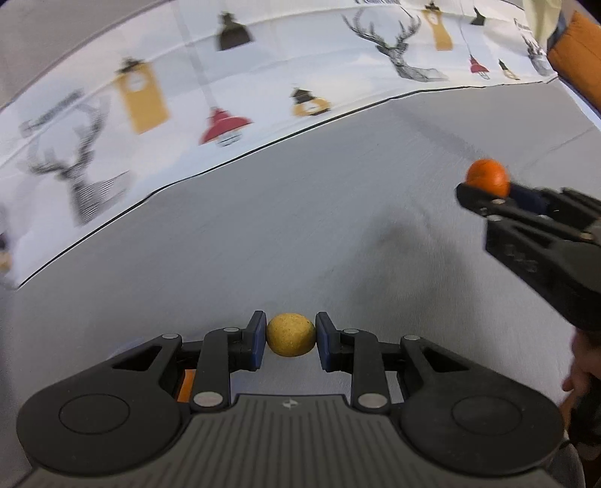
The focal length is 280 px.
From where the picture was taken, the spot at pixel (322,249) is about 0.281 metres away.
Measured from the camera, the spot at pixel (490,91) is 0.413 metres away.
Of the spot at pixel (348,289) and the spot at pixel (299,199), the one with the larger depth is the spot at pixel (299,199).
Relative to the camera, the spot at pixel (74,349) sits at a depth of 0.243 metres.
The spot at pixel (418,109) is at a depth of 0.376 metres.
